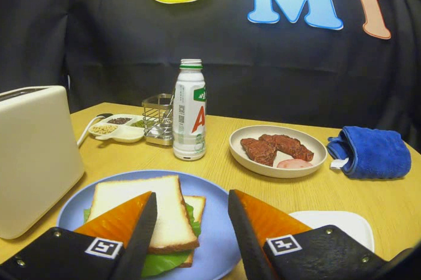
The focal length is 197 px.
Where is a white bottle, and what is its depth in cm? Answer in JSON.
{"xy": [189, 113], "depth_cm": 34.1}
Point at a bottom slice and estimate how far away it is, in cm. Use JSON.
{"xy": [196, 208], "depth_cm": 21.6}
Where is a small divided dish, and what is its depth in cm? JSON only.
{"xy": [118, 129], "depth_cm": 47.3}
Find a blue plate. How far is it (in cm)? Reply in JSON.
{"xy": [219, 242], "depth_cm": 17.4}
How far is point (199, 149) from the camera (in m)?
0.374
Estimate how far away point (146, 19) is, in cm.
67.4
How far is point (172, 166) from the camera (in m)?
0.352
